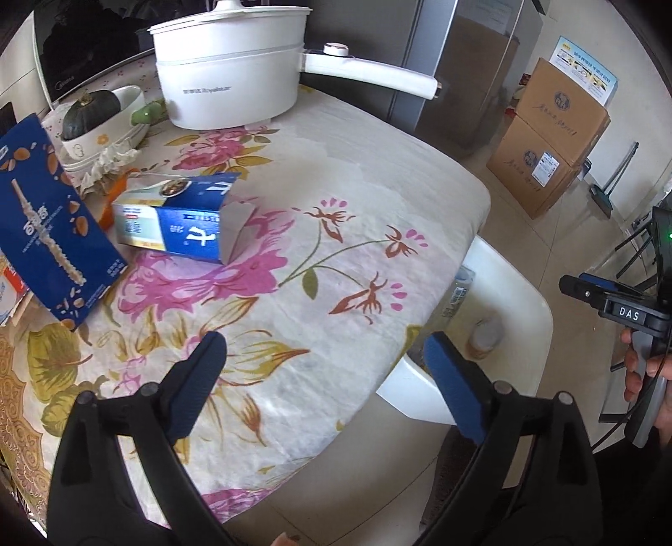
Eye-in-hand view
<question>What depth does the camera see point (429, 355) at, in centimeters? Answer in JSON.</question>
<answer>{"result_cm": 10.2}</answer>
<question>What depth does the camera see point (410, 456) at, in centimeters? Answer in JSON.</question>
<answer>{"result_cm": 38.2}</answer>
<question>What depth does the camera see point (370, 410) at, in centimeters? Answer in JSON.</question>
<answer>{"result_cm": 42.6}</answer>
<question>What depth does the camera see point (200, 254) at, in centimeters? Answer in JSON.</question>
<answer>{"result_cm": 18.6}</answer>
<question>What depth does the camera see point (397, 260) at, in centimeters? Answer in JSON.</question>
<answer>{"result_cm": 22.5}</answer>
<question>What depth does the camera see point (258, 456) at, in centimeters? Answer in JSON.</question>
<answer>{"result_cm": 13.3}</answer>
